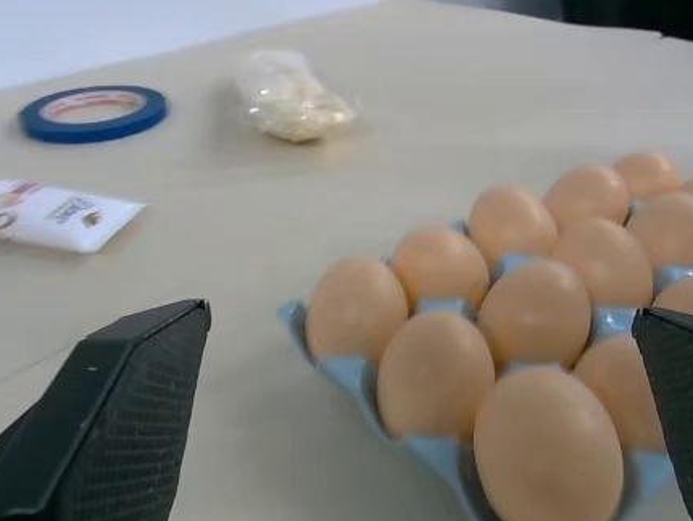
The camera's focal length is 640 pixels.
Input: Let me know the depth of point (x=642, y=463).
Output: approx. 0.18 m
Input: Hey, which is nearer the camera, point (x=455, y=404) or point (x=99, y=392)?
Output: point (x=99, y=392)
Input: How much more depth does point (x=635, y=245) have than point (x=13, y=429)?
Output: approx. 0.19 m
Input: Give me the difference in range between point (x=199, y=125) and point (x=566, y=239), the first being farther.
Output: approx. 0.27 m
